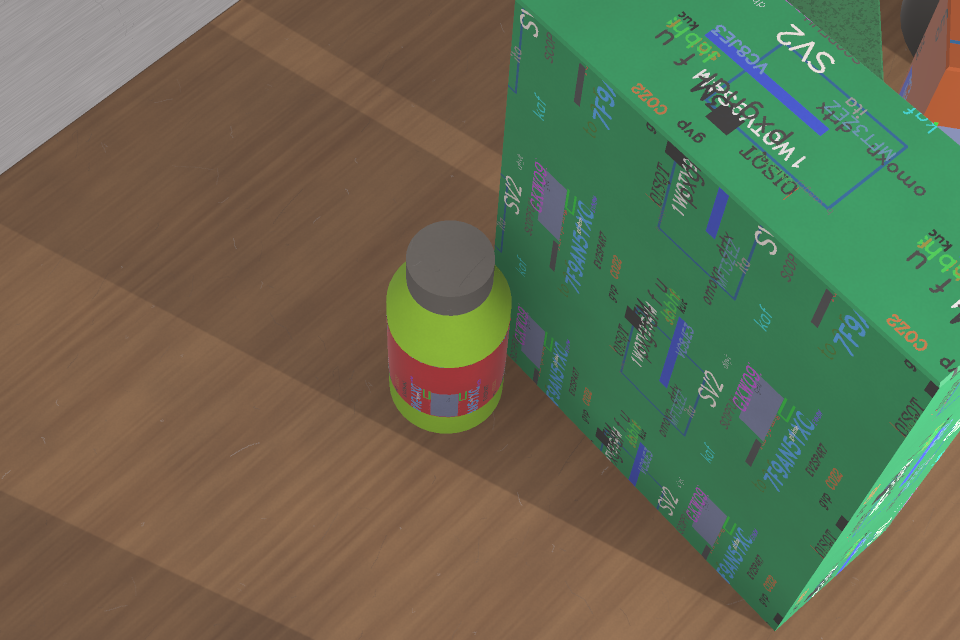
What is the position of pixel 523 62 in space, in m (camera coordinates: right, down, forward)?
(0.013, -0.076, 0.451)

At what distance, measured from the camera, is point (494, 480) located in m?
0.579

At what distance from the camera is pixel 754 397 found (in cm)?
46.0

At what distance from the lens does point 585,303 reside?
517 mm

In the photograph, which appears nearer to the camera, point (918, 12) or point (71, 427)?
point (71, 427)

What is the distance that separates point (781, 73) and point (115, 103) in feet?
1.098

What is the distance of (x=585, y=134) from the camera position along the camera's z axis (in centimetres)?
44.7

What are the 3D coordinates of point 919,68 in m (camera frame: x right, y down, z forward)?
(0.142, -0.081, 0.497)

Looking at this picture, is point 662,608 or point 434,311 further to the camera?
point 662,608

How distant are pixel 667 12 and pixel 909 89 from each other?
0.384ft

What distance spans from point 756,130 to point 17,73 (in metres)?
1.276

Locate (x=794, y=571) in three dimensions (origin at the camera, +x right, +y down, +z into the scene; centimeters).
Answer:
(10.4, 8.4, 51.0)

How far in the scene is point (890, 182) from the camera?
1.335 ft

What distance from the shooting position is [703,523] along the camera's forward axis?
21.57 inches

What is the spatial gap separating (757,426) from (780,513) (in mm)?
39

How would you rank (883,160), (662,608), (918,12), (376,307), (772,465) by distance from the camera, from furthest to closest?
(918,12), (376,307), (662,608), (772,465), (883,160)

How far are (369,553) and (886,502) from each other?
0.612 ft

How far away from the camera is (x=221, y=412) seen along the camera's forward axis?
58.9 centimetres

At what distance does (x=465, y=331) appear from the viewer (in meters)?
0.526

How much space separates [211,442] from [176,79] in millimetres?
173

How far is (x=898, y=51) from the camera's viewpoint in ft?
2.247

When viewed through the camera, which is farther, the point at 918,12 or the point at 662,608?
the point at 918,12

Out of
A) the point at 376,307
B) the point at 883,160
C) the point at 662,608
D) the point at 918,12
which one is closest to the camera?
the point at 883,160
